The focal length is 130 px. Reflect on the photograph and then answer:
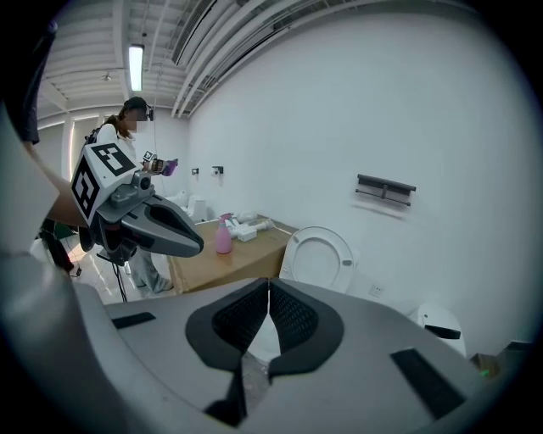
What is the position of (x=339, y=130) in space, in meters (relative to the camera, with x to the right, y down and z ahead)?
(0.435, -0.520, 0.646)

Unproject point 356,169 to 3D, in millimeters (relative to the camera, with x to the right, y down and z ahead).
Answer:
(505, -262, 632)

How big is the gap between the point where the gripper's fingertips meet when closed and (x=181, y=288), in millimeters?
448

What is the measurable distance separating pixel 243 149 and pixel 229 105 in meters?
0.85

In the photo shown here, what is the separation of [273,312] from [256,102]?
5.206 feet

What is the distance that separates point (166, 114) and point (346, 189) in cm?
454.0

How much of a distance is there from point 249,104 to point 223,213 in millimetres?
1444

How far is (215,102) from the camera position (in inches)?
65.62

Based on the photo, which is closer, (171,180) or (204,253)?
(204,253)

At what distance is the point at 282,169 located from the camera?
1.00 metres

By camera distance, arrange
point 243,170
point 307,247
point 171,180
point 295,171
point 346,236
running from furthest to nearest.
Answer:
point 171,180, point 243,170, point 295,171, point 346,236, point 307,247

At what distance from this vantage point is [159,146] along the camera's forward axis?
254.8 cm

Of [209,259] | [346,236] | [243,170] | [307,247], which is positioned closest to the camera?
[209,259]

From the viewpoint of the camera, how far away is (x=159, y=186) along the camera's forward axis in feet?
9.17

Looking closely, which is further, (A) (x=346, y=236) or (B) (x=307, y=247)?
(A) (x=346, y=236)

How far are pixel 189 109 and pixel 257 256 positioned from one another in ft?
13.77

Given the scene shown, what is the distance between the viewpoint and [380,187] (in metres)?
0.56

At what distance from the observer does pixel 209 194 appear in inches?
84.12

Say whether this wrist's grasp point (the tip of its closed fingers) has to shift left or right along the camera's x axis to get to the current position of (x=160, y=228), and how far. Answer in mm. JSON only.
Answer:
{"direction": "left", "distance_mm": 118}

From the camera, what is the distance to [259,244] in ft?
2.45

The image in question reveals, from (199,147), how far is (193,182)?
85.1 centimetres

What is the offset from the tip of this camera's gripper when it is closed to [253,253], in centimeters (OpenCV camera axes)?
(-7.5, 14.7, 53.6)

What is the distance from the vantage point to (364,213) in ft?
2.09

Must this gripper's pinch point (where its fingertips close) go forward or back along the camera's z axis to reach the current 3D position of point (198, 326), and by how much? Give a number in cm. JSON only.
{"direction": "back", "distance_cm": 6.6}

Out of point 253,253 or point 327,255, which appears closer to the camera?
point 327,255

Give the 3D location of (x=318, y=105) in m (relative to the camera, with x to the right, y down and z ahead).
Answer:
(0.341, -0.758, 0.690)

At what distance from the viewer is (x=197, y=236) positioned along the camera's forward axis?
161mm
